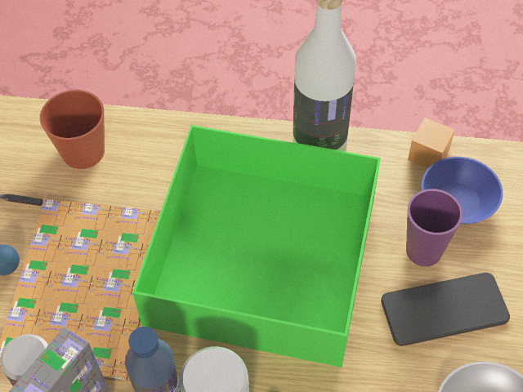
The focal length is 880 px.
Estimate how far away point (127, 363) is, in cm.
93.7
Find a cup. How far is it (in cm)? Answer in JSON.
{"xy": [434, 219], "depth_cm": 113.0}
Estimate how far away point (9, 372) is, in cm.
92.4
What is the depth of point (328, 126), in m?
1.15
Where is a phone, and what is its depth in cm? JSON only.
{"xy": [444, 309], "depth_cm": 109.7}
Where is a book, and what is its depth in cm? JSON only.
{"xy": [83, 278], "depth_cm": 112.6}
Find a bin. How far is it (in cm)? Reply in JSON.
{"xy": [260, 245], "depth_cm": 115.7}
